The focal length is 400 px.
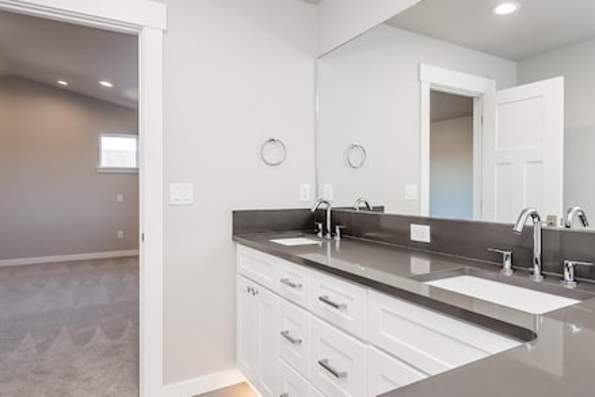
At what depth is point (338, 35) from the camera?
2.45 m

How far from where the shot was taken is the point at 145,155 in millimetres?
2239

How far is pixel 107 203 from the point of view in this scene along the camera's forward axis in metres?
6.87

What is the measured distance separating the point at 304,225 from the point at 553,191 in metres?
1.60

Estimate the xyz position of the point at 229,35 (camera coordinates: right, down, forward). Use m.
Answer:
(-0.39, -0.98, 2.43)

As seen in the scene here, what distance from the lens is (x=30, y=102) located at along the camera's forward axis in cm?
633

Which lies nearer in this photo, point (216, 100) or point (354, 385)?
point (354, 385)

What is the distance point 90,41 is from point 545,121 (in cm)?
418

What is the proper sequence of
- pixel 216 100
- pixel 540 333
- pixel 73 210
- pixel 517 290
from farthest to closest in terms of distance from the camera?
pixel 73 210 → pixel 216 100 → pixel 517 290 → pixel 540 333

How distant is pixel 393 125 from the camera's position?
2.21 m

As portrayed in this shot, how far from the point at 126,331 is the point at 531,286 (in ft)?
10.2

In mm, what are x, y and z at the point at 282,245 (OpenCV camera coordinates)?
(-65, 239, 2063)

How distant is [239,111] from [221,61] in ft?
1.00

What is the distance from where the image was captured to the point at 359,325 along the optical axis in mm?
1353

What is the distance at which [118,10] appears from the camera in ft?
7.05

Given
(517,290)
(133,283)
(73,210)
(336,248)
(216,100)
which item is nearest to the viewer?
(517,290)

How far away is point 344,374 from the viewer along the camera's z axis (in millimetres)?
1420

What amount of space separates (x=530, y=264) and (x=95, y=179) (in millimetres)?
6725

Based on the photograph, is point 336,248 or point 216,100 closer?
point 336,248

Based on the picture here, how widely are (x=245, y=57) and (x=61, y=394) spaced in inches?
86.2

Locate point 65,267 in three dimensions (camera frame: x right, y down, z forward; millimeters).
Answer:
(-3182, 953, 6037)

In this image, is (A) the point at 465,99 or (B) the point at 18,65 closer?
(A) the point at 465,99

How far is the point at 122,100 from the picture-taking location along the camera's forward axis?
6614 mm
